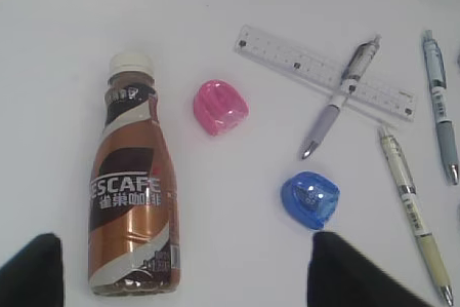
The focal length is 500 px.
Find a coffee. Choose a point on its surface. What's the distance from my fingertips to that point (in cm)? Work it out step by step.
Where the fingertips would meet: at (187, 269), depth ~ 12.0 cm
Coffee: at (133, 204), depth ~ 30.3 cm
Ahead = object depth - fingertip depth = 30.3 - 12.0 = 18.3 cm
Right of the fingertips ~ -2.9 cm
Down from the fingertips ~ 0.9 cm
Total distance = sqrt(ahead**2 + right**2 + down**2) = sqrt(18.3**2 + (-2.9)**2 + 0.9**2) = 18.6 cm
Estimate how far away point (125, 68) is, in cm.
35.3
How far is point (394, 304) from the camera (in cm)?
8.6
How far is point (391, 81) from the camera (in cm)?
45.3
